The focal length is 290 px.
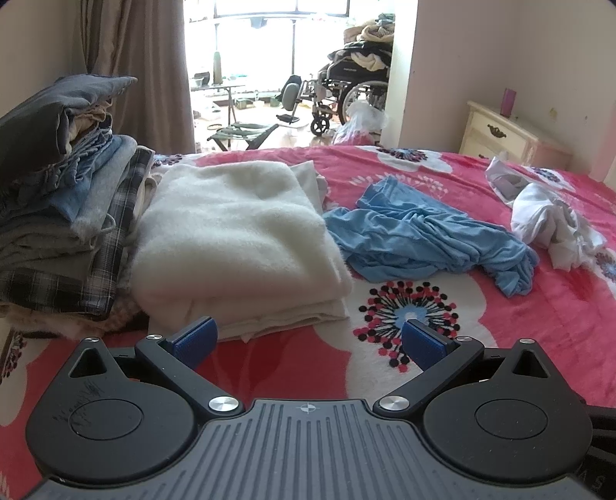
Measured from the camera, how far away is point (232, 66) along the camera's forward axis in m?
2.349

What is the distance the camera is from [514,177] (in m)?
0.534

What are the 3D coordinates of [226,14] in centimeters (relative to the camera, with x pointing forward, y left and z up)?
(200.5, 81.6, 233.7)

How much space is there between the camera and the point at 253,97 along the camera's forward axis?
7.350 feet

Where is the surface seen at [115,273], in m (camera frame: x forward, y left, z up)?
(0.234, 0.189, -0.019)

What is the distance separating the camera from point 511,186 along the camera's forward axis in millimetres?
533

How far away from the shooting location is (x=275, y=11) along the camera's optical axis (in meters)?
2.089

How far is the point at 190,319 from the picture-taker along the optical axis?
10.11 inches

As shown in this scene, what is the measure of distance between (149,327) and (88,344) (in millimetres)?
221

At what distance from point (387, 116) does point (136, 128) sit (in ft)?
4.426

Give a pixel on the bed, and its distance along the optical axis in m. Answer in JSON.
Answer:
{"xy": [501, 331], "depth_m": 0.302}

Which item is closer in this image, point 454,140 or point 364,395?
point 364,395

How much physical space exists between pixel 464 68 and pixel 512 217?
4.488ft

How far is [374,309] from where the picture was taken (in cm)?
32.7

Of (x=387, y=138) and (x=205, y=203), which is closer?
(x=205, y=203)

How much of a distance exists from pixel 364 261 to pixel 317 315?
0.103m

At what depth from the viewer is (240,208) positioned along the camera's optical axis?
296 millimetres
